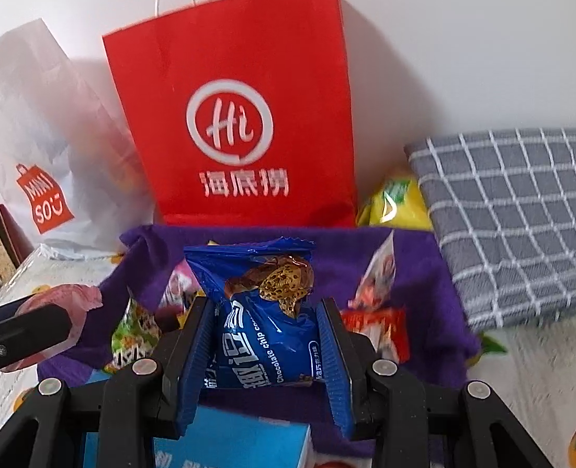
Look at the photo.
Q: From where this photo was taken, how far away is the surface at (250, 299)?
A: It's about 11.1 cm away.
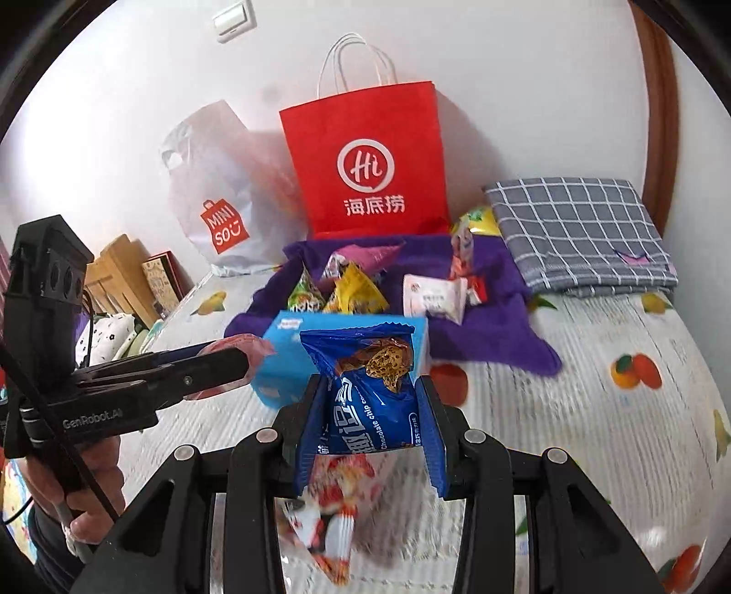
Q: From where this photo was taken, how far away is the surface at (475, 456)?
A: It's about 6.9 cm away.
